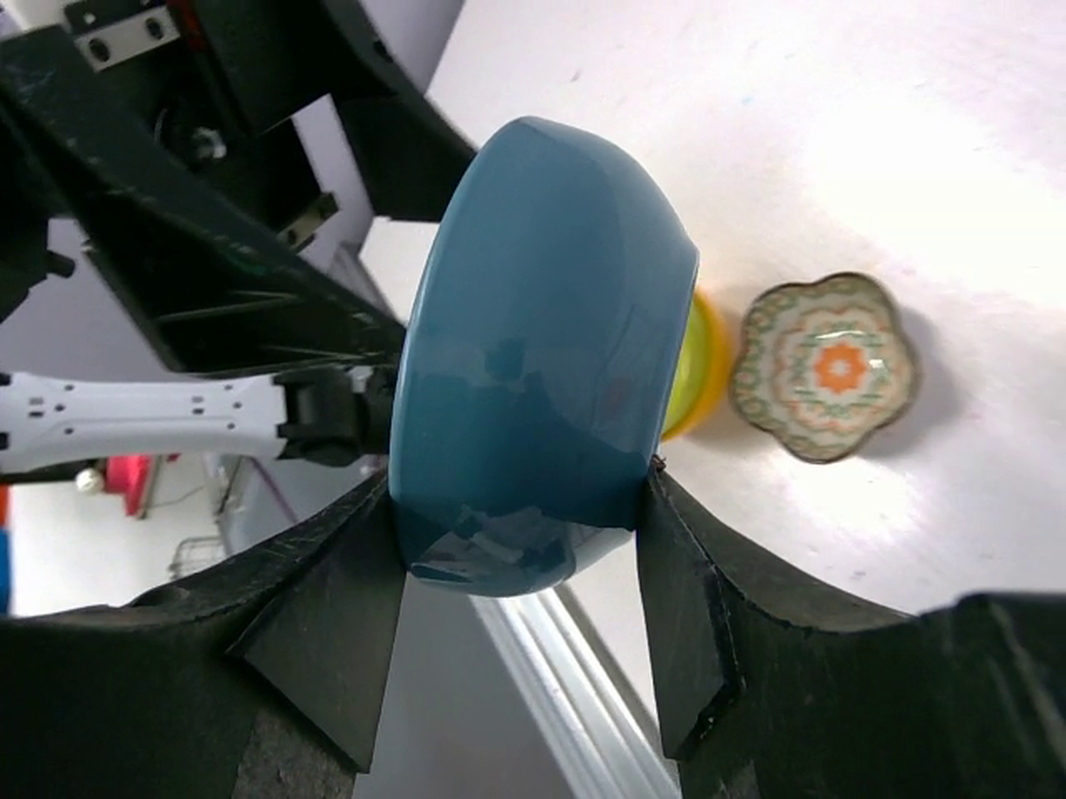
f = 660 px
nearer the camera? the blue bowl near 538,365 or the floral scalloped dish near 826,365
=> blue bowl
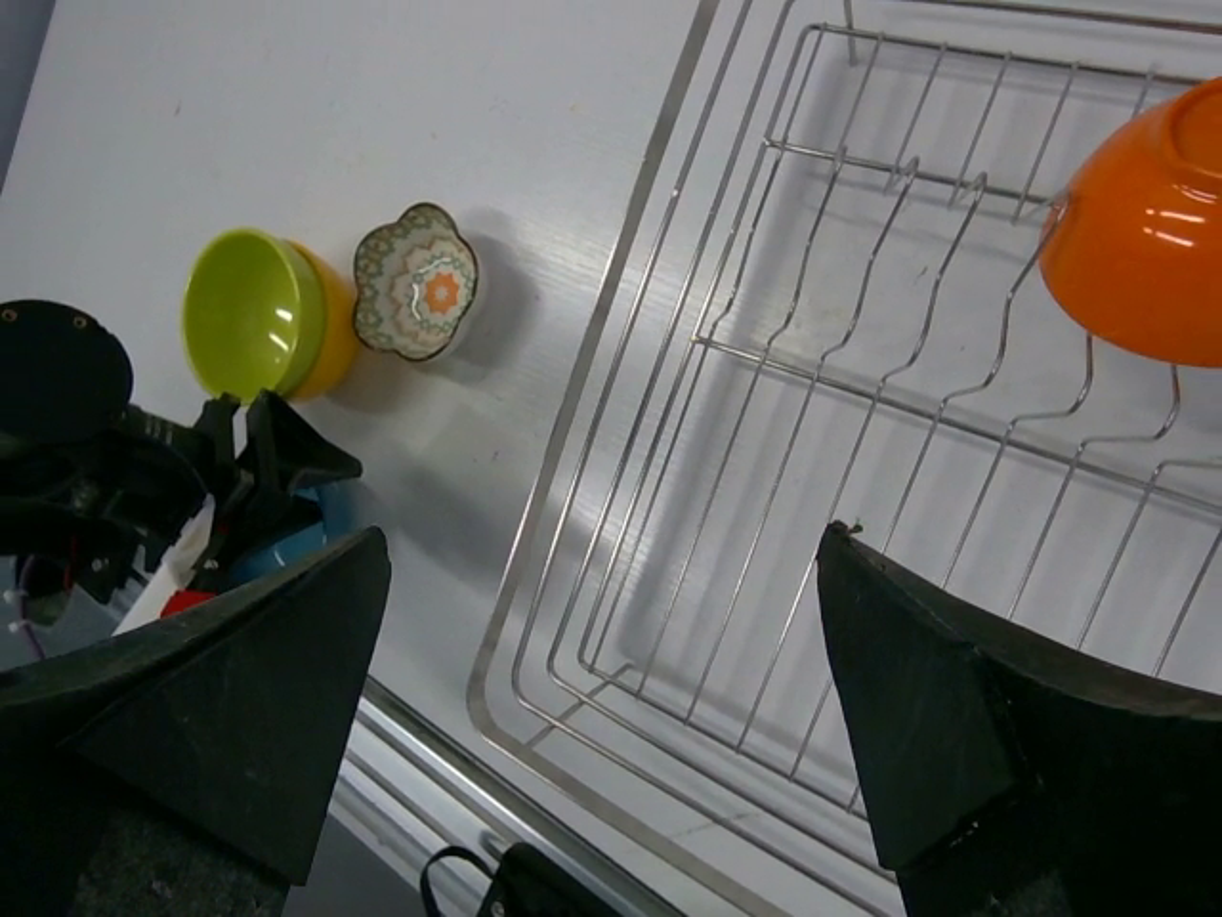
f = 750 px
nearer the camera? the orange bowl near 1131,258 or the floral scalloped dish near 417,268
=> orange bowl
